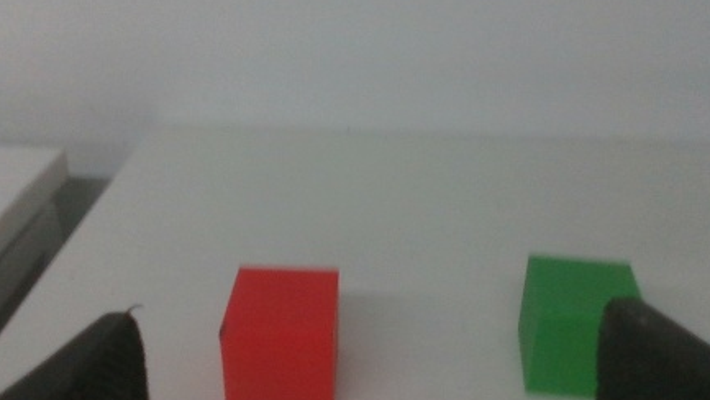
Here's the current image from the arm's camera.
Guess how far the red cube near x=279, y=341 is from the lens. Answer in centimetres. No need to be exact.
35cm.
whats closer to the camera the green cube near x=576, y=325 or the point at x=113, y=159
The nearer one is the green cube near x=576, y=325.
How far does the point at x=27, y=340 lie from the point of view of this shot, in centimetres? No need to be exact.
Maybe 42cm.
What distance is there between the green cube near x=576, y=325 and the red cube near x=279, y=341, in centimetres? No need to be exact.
14cm
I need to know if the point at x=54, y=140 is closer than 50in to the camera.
Yep
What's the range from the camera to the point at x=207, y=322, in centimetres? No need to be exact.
About 43cm.
